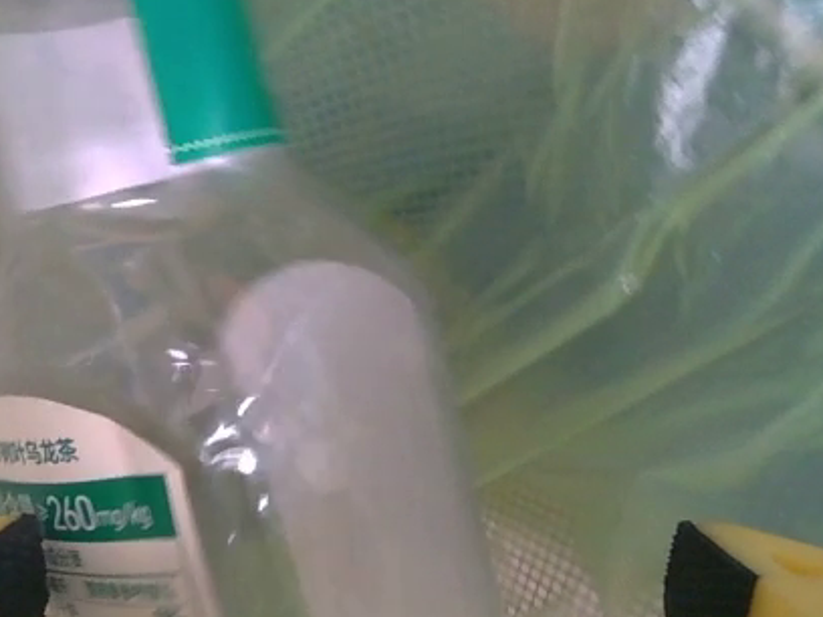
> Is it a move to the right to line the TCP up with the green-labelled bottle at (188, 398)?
no
